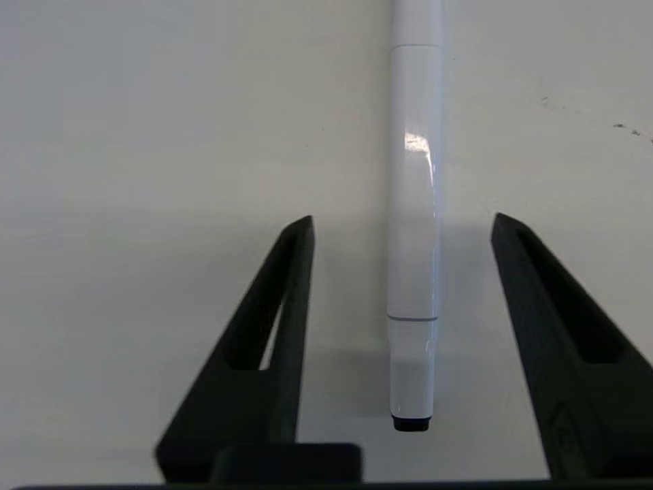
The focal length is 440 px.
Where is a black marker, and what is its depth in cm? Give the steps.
Location: (413, 224)
Edge pixels: (389, 214), (441, 215)
Size in the image = sqrt((441 - 389)^2 + (215 - 214)^2) = 52 px
Physical size ≈ 1.7 cm
Distance = focal length * physical size / size in the image = 440 * 1.7 / 52 = 14.4 cm
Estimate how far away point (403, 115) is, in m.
0.140
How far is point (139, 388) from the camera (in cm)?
15.5
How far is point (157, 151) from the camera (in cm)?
15.0
